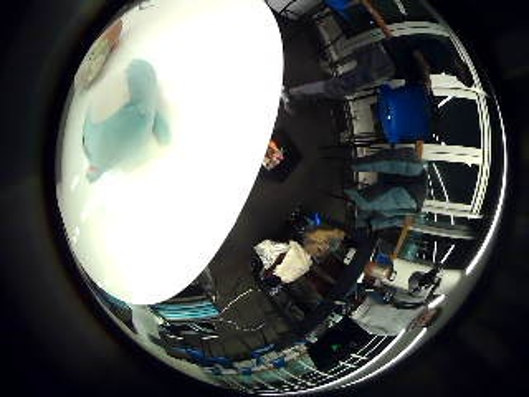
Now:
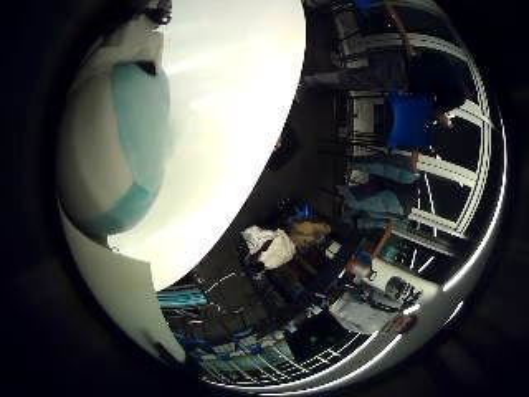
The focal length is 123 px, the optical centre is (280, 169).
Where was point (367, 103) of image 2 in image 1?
[364, 103]
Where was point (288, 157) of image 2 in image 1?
[291, 169]
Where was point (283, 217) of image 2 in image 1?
[295, 228]
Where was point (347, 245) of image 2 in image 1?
[363, 248]
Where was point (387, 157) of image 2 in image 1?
[391, 153]
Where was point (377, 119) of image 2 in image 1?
[376, 118]
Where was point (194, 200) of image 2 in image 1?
[197, 206]
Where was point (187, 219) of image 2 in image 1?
[192, 223]
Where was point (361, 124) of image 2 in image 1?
[361, 126]
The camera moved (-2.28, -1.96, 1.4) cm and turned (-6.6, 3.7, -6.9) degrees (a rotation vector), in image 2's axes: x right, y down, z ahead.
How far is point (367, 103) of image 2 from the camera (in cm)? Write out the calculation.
Match in image 1: (364, 103)
Lens distortion: too large to triangulate
Depth ~ 167.0 cm
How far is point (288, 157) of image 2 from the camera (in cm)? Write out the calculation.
Match in image 1: (291, 169)
Lens distortion: small
Without the rotation = (291, 169) rotated by (6.6, -3.7, 6.9) degrees = (284, 156)
Disparity in x = 284 - 288 = -4 px, too small to triangulate
Depth ~ 90.3 cm
